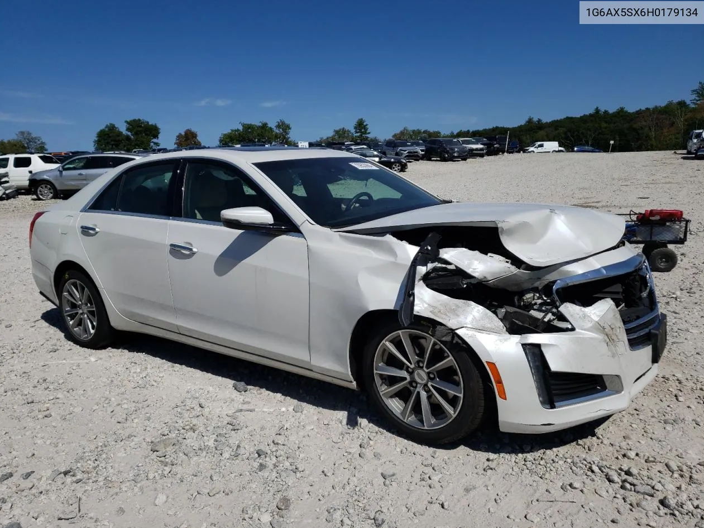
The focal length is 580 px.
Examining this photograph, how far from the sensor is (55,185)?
70.6ft

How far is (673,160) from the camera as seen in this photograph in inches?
1197

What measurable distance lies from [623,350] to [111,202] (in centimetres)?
406

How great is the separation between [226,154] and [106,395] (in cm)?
200

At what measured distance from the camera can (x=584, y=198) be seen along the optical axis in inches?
616

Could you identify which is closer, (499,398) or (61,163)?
(499,398)

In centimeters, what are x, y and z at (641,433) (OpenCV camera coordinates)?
(168, 99, 338)

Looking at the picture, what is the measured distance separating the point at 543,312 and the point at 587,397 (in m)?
0.49

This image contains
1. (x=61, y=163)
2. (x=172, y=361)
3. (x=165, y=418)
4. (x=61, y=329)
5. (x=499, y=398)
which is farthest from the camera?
(x=61, y=163)

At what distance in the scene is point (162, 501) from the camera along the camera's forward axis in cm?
304

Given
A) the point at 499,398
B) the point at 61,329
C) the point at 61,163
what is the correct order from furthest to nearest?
the point at 61,163, the point at 61,329, the point at 499,398

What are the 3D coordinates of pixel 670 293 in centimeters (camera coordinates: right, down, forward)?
(330, 30, 602)

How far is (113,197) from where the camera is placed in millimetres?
4936

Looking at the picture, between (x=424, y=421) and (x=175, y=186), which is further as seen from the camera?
(x=175, y=186)

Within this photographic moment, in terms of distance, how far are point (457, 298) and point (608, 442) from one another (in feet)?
3.90

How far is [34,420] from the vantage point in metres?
3.99

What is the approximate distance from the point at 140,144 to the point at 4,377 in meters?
68.4

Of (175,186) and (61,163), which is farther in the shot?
(61,163)

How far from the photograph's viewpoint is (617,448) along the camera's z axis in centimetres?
326

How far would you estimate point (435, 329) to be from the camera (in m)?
3.15

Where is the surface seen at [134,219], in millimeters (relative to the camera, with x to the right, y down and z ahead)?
(-1724, -353, 4623)

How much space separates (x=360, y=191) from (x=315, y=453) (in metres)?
1.95

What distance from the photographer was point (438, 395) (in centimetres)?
329
